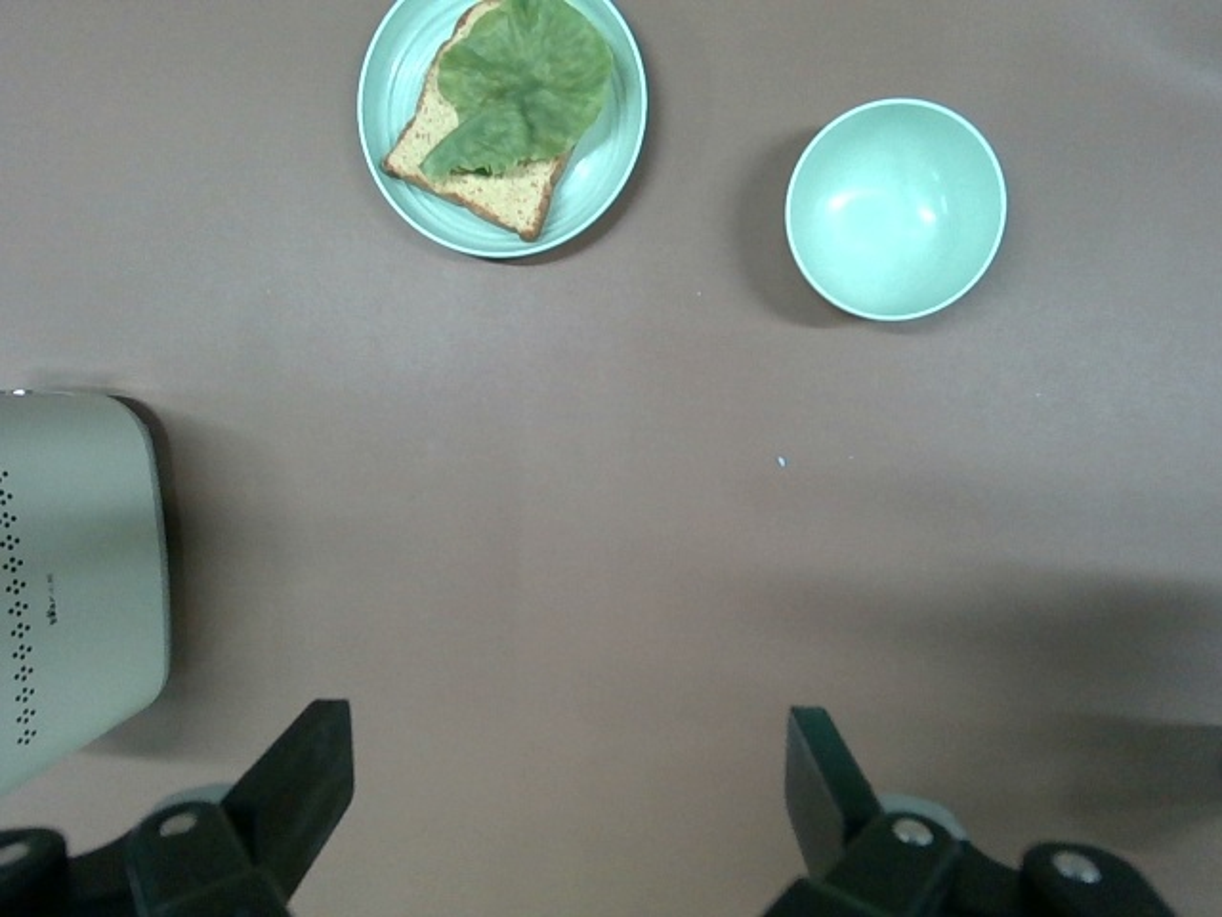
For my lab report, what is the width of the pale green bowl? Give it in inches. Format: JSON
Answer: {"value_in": 5.4}
